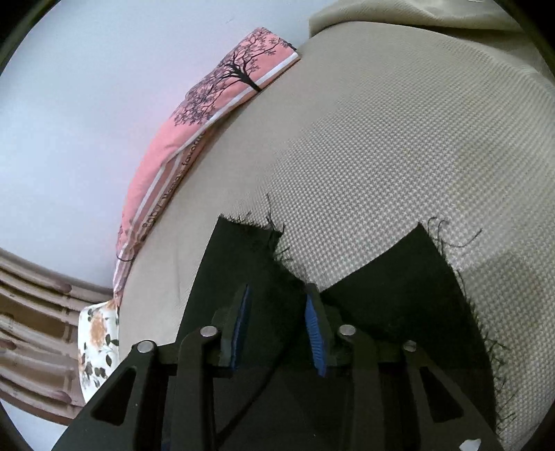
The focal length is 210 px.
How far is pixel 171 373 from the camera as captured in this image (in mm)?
64

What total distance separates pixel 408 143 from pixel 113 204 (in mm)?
826

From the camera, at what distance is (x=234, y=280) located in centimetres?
17.5

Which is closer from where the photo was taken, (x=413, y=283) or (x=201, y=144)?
(x=413, y=283)

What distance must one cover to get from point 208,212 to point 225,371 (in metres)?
0.222

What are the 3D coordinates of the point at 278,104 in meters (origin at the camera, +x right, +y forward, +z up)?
(0.004, 0.229, 0.162)

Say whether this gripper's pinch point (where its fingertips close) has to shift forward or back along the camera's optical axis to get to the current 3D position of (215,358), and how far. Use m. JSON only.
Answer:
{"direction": "back", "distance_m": 0.061}

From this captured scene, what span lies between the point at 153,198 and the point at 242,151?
0.859ft

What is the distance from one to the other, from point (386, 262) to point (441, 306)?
3.7cm

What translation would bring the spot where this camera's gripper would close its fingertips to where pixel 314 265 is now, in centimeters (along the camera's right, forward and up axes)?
(2.3, 0.2, 1.8)

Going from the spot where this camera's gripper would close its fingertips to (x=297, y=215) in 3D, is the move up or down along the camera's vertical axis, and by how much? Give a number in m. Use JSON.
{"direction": "up", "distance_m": 0.051}

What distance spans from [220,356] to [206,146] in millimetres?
373

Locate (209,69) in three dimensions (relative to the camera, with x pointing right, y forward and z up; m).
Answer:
(-0.153, 0.369, 0.386)

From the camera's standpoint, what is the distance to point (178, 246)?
1.003 ft

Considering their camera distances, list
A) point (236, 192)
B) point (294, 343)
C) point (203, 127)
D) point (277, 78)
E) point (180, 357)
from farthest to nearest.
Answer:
1. point (203, 127)
2. point (277, 78)
3. point (236, 192)
4. point (294, 343)
5. point (180, 357)

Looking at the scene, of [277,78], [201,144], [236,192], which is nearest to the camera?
[236,192]

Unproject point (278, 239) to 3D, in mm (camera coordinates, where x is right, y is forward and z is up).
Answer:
(2, 160, -3)

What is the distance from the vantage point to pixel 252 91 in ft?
0.906

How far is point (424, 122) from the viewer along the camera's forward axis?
0.096 metres

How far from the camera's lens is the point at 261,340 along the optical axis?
136 millimetres

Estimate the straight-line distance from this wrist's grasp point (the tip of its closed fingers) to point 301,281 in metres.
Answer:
0.018

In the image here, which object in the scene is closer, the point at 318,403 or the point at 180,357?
the point at 180,357

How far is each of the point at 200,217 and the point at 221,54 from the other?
1.292 feet

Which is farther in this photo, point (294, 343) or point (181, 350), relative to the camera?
point (294, 343)

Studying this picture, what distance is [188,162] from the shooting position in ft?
1.208

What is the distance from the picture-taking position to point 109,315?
68.9 cm

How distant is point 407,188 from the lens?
99 mm
